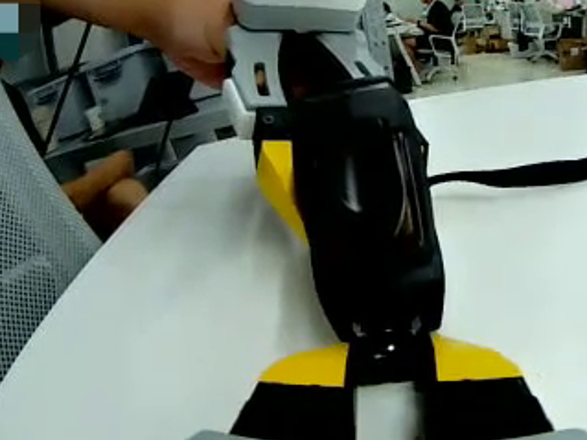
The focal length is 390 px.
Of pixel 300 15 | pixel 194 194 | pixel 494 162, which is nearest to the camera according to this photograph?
pixel 300 15

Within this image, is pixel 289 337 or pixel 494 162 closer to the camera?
pixel 289 337

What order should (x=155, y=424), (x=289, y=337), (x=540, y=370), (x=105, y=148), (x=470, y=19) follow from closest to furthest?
(x=540, y=370), (x=155, y=424), (x=289, y=337), (x=105, y=148), (x=470, y=19)

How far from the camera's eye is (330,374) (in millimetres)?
95

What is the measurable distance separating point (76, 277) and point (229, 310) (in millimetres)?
162

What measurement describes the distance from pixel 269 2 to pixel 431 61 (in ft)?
14.739

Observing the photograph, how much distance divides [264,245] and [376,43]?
760 mm

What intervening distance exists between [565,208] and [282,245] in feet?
0.510

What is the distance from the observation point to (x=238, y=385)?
136mm

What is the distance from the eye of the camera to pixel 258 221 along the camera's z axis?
0.836 ft

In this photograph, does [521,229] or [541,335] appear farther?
[521,229]

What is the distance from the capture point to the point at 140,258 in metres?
0.249

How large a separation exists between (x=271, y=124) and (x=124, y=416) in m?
0.150

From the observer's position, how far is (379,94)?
0.412 ft

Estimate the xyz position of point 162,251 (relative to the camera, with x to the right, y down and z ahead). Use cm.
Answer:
(-8.7, 2.2, 25.0)

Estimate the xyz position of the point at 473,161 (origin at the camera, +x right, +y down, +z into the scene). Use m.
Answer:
(0.126, -0.040, 0.251)

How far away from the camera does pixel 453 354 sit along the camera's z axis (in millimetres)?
95

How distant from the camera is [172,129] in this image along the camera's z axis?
999 mm

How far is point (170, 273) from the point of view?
0.221m

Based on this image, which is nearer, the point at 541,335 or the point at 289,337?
the point at 541,335

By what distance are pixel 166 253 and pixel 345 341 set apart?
158mm

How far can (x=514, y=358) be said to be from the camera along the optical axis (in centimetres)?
10.8

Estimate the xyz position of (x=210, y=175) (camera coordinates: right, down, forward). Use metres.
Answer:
(-0.081, -0.040, 0.372)
